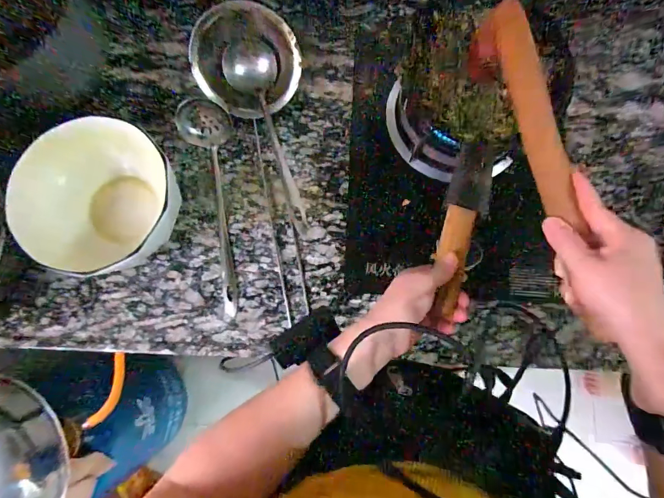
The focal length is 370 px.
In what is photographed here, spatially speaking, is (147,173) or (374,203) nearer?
(374,203)

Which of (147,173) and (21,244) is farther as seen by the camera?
(147,173)

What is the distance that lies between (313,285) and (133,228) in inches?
13.00

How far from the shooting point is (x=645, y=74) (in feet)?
1.882

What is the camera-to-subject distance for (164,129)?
0.559 meters

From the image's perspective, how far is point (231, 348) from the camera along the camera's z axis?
524 millimetres

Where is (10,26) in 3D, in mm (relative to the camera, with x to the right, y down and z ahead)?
(-357, -247, 415)

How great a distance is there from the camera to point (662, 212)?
0.541m

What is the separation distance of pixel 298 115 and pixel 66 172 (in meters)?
0.339

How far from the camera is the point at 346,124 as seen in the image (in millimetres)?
579

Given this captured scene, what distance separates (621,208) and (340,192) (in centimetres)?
42.2

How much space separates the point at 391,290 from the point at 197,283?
30.5cm

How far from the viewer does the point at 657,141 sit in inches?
22.32

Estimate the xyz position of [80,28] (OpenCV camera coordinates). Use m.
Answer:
(-0.311, -0.272, 0.459)

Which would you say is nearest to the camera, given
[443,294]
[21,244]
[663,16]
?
[443,294]

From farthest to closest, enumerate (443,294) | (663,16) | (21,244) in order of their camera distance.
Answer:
(663,16), (21,244), (443,294)

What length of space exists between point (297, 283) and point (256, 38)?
365mm

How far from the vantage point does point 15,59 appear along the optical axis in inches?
16.88

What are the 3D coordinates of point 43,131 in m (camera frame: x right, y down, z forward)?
(-0.369, -0.151, 0.482)

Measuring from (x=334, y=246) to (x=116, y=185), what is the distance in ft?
1.151

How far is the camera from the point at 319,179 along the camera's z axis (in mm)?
560

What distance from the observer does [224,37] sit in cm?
53.6

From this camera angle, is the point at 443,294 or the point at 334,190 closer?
the point at 443,294
